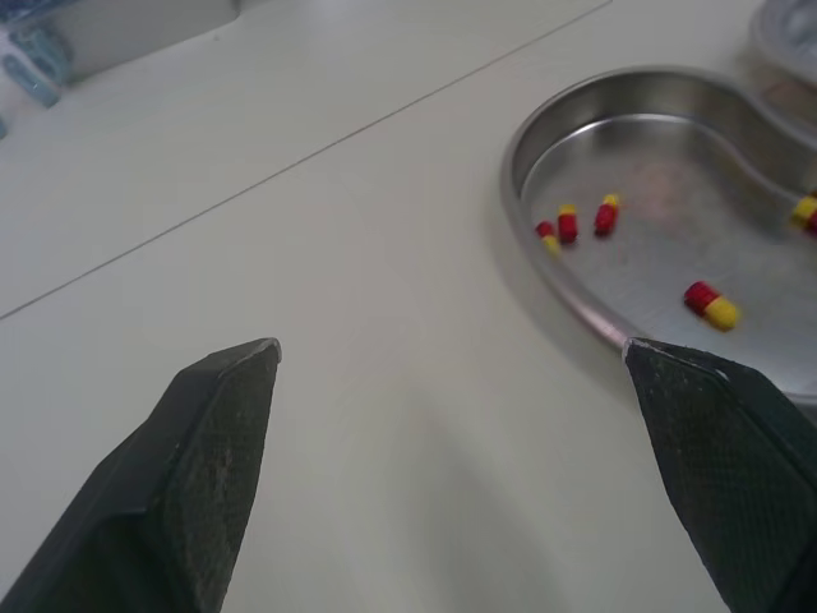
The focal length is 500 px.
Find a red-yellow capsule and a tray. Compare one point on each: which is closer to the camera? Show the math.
Red-yellow capsule: pixel (702, 299), depth ~ 18.0 cm
Tray: pixel (710, 173), depth ~ 21.9 cm
Comparison: 18.0 < 21.9
Answer: red-yellow capsule
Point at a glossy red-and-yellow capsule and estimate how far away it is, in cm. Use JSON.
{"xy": [608, 211], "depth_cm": 20.9}
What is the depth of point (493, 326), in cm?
19.9
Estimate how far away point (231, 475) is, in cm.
7.4
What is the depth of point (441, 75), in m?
0.323
